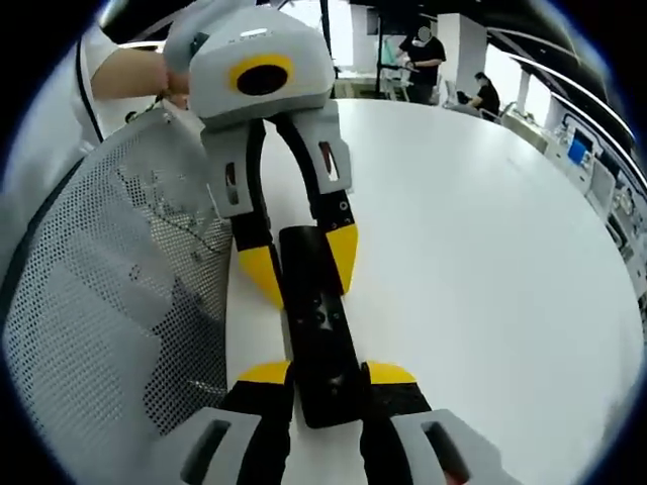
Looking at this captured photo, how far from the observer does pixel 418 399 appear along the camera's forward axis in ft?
0.214

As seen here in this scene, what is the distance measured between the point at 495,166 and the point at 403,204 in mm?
304

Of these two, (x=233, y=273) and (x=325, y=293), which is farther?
(x=233, y=273)

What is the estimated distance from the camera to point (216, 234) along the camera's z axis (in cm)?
20.6

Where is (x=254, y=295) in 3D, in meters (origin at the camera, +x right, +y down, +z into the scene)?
(-0.055, 0.030, 0.160)

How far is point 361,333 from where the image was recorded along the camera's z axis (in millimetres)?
139

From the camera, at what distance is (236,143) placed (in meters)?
0.117

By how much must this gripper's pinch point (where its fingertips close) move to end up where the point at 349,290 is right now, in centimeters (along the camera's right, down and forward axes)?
(0.7, -3.1, 3.2)

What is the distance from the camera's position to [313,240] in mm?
173

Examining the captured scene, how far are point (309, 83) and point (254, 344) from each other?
0.168 metres

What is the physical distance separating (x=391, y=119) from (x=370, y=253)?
1.427 feet

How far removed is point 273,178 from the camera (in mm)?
262

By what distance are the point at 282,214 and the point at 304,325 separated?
12.5 cm

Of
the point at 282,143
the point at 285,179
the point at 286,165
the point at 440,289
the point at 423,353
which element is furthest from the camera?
the point at 282,143

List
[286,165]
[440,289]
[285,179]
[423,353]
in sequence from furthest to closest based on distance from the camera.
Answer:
[286,165]
[285,179]
[440,289]
[423,353]

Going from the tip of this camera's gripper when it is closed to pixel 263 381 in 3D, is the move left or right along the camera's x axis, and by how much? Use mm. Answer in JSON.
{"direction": "left", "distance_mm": 38}

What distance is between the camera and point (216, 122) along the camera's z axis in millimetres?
102

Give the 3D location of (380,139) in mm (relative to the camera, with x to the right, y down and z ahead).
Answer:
(101, -214, 336)

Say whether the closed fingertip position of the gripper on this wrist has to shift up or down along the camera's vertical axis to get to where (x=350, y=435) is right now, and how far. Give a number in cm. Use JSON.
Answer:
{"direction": "down", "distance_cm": 5.3}

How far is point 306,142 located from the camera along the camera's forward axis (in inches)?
4.92

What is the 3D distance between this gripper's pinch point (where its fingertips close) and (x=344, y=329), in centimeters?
1.0

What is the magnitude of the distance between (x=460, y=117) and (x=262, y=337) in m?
0.902

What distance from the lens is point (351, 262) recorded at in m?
0.148

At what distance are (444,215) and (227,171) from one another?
0.215 m

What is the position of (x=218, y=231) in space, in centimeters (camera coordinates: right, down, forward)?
(-11.4, -2.8, 20.9)

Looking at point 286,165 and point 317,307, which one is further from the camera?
point 286,165

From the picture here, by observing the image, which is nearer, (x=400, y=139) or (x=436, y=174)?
(x=436, y=174)
